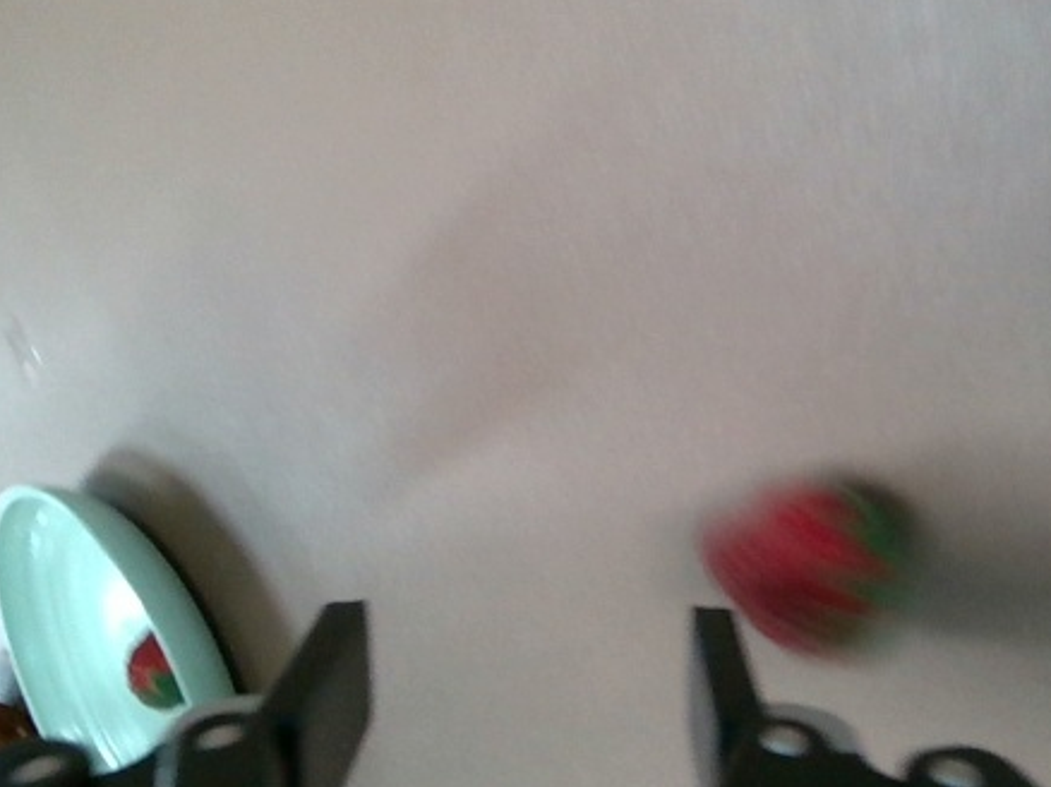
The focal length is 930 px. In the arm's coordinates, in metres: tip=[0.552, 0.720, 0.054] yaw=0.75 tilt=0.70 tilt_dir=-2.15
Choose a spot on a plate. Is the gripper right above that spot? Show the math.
Plate: pixel (89, 589)
Spot straight below the gripper: (705, 528)
Gap right in the picture ≈ -0.324 m
Gap up in the picture ≈ -0.133 m
Picture right, in the arm's axes = (cos(yaw), sin(yaw)) = (cos(0.75), sin(0.75)) = (0.732, 0.682)
Picture up, in the arm's axes = (-sin(yaw), cos(yaw)) = (-0.682, 0.732)
Move = gap right × picture right + gap up × picture up = -0.324 × (0.732, 0.682) + (-0.133) × (-0.682, 0.732) = (-0.146, -0.318) m
Goal = tip + move = (0.552, 0.720) + (-0.146, -0.318) = (0.406, 0.402) m
Length of the move = √((-0.146)² + (-0.318)²) = 0.350 m
Lined up (within 0.02 m)? 0.350 ≥ 0.02, so no
